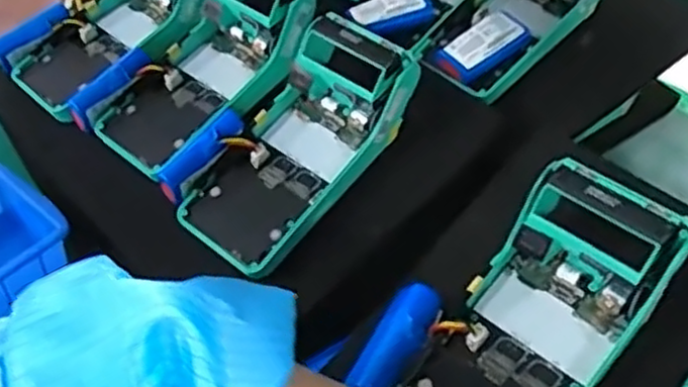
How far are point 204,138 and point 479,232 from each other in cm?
18.6

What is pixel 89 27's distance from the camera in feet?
1.814

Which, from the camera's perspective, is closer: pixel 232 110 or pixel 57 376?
pixel 57 376

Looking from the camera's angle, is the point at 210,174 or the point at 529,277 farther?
the point at 210,174

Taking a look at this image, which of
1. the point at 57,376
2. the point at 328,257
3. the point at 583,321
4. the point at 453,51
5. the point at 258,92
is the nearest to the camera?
the point at 57,376

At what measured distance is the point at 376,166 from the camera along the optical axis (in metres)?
0.492

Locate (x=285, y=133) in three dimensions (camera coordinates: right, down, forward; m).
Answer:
(-0.041, -0.041, 0.493)

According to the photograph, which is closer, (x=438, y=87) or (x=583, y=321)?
(x=583, y=321)

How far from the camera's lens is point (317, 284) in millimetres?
449

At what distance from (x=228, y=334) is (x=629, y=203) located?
228mm

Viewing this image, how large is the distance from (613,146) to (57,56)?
1.581ft

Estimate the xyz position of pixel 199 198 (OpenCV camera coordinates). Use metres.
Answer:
(-0.096, 0.003, 0.466)

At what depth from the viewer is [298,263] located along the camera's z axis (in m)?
0.454

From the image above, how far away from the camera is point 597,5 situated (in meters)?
0.607

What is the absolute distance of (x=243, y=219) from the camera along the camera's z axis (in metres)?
0.462

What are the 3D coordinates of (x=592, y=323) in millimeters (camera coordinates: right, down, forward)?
(132, 70, 407)

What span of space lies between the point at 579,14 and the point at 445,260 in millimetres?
265

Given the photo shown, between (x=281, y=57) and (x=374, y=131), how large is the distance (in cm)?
9.8

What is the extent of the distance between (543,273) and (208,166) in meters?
0.214

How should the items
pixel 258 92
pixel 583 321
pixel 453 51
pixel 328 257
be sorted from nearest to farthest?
pixel 583 321, pixel 328 257, pixel 258 92, pixel 453 51

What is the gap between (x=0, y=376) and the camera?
0.227m

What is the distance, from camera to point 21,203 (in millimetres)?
533

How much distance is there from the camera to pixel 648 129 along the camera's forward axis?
2.189ft
